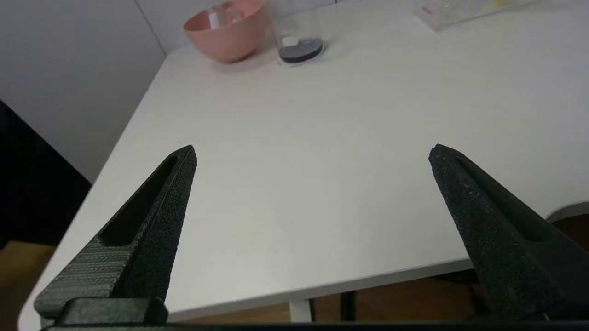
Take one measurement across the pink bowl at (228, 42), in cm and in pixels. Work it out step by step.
Actual size ≈ 13.1 cm
Edges: (195, 45), (267, 18)
Apparent size = √((267 - 195)² + (45 - 18)²) = 77 px
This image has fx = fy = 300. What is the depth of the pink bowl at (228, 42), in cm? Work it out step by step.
Distance = focal length · actual size / apparent size = 300 · 13.1 / 77 = 51.0 cm
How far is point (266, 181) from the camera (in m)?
0.303
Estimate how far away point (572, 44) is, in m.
0.338
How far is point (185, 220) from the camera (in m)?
0.292
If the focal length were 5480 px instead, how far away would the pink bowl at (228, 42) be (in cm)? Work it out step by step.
Distance = focal length · actual size / apparent size = 5480 · 13.1 / 77 = 932.3 cm
